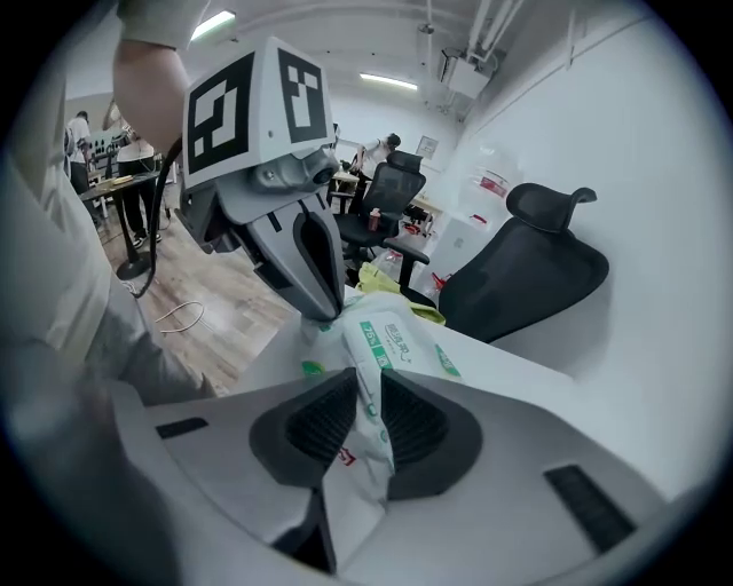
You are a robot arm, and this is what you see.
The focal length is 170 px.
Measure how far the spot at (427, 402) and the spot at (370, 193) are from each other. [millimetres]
Around 1771 millimetres.
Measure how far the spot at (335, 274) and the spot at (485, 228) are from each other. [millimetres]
Around 1136 millimetres.
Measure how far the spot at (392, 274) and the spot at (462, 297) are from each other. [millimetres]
Around 541 millimetres.
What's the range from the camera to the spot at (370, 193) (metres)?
It's roughly 1.552 metres from the lens.
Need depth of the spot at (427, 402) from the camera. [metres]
0.064 metres or so.
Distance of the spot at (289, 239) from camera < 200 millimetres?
Yes.
